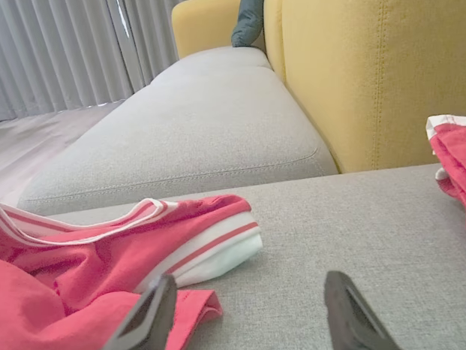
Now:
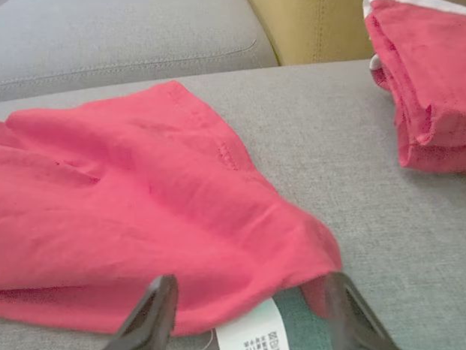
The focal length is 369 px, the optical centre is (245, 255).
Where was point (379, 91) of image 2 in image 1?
[445, 197]
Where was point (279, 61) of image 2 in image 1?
[339, 166]
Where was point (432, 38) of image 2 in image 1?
out of view
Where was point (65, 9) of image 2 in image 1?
[154, 128]
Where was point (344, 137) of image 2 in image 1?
[420, 240]
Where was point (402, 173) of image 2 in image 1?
out of view
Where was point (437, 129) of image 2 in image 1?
out of view
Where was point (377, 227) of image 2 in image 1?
out of view
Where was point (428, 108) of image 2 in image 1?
out of view
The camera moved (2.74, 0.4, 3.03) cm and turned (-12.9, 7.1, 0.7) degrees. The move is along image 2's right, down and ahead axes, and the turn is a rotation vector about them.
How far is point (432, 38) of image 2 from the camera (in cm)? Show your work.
Same point in image 1: out of view, so can't triangulate
Depth by eye: about 21.5 cm
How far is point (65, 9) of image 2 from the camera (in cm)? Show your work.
Same point in image 1: (154, 128)
Lens distortion: too large to triangulate
Depth by eye: about 59.5 cm
